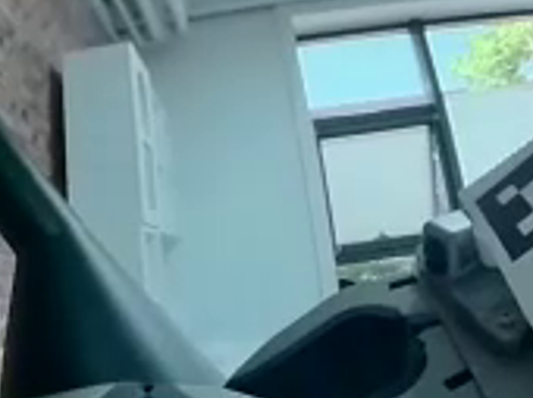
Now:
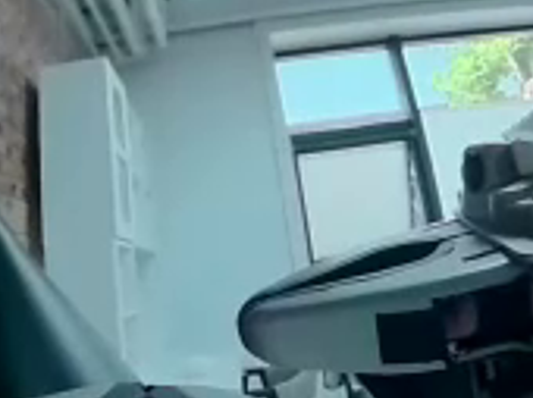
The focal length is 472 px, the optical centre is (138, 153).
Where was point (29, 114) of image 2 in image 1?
[53, 100]
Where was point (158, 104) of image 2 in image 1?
[180, 90]
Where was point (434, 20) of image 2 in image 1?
[457, 3]
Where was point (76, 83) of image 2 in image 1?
[100, 68]
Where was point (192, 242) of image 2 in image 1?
[215, 228]
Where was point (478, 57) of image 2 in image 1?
[499, 41]
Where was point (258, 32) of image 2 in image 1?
[280, 16]
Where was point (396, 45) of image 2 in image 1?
[419, 28]
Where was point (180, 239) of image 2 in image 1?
[203, 225]
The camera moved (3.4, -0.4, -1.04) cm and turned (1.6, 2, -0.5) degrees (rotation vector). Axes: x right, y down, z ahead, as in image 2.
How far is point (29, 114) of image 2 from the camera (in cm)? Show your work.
Match in image 1: (53, 100)
Lens distortion: small
With the camera's turn undone = (53, 100) rotated by (-1.6, -2, 0.5) degrees = (37, 112)
Disparity in x = 37 - 29 = 8 px, too small to triangulate
Depth by eye ≈ 176.6 cm
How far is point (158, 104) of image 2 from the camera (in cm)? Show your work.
Match in image 1: (180, 90)
Lens distortion: small
With the camera's turn undone = (180, 90) rotated by (-1.6, -2, 0.5) degrees = (164, 104)
Disparity in x = 164 - 158 = 6 px, too small to triangulate
Depth by eye ≈ 305.6 cm
